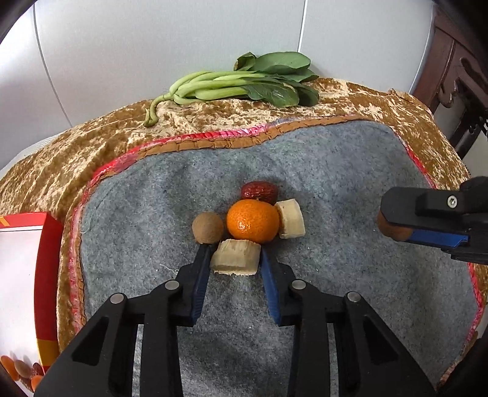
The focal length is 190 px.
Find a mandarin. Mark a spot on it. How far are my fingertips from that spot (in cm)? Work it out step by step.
Where the fingertips would meet: at (234, 248), depth ~ 13.1 cm
Mandarin: at (251, 219), depth ~ 11.4 cm
Forward = object depth - fingertip depth = 11.4 - 13.1 = -1.7 cm
Right of the fingertips ~ 1.1 cm
Down from the fingertips ~ -2.3 cm
Total distance = sqrt(forward**2 + right**2 + down**2) = sqrt((-1.7)**2 + 1.1**2 + (-2.3)**2) = 3.1 cm
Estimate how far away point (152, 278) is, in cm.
11.4
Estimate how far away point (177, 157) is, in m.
0.151
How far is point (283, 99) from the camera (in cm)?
20.0
